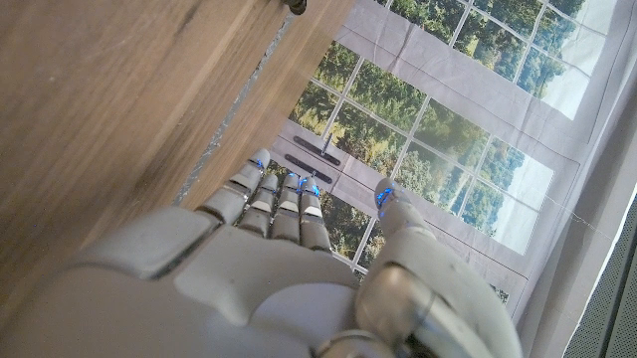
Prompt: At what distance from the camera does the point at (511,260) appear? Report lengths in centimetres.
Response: Approximately 56.0 centimetres.

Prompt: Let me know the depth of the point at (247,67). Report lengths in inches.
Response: Approximately 9.3 inches.

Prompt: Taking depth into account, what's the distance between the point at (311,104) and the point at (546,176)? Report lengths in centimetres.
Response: Approximately 63.7 centimetres.

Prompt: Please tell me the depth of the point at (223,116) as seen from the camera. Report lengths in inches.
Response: Approximately 9.6 inches.

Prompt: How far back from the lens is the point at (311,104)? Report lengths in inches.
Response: Approximately 21.1 inches.

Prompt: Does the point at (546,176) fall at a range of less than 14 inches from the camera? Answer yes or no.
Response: No.

